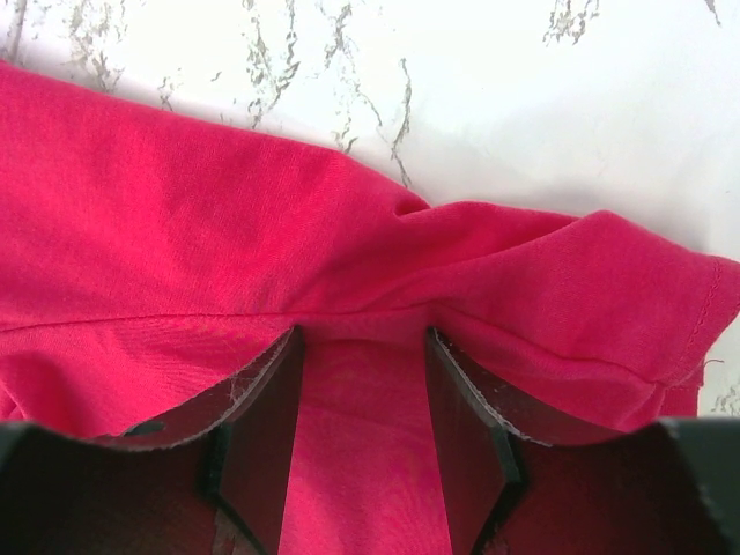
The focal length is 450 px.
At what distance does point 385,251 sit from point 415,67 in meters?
0.06

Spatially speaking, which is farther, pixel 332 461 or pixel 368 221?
pixel 332 461

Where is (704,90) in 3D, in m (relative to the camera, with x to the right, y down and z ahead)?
(0.110, -0.062, 0.147)

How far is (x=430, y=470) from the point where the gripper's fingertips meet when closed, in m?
0.05

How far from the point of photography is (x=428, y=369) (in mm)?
141

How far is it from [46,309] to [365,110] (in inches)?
4.65

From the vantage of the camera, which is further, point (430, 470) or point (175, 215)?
point (430, 470)

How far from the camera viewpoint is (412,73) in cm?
14.0

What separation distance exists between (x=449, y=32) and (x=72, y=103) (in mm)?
113

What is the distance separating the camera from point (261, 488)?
3.65 inches

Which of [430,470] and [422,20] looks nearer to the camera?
[422,20]

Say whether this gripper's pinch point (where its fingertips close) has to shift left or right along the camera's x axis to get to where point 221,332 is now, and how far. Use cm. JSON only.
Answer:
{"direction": "left", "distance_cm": 4.4}

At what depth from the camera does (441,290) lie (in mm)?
141

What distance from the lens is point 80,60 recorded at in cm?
13.4

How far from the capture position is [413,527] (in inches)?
6.41

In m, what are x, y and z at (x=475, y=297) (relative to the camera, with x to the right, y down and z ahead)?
(0.034, 0.006, 0.142)

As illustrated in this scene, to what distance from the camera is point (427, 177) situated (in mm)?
147

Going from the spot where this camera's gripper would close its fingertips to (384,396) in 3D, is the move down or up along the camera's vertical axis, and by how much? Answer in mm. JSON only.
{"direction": "down", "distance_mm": 19}

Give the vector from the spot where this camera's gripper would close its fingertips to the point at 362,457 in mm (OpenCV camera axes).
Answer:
(0, 42, 8)

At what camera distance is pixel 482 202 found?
0.14 m

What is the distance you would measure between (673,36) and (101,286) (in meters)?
0.20

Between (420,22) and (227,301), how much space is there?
0.10 metres

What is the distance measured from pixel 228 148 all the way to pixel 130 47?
4.2 centimetres

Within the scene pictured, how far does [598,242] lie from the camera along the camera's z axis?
13.7 cm

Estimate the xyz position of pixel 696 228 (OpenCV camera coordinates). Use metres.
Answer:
(0.114, -0.017, 0.155)
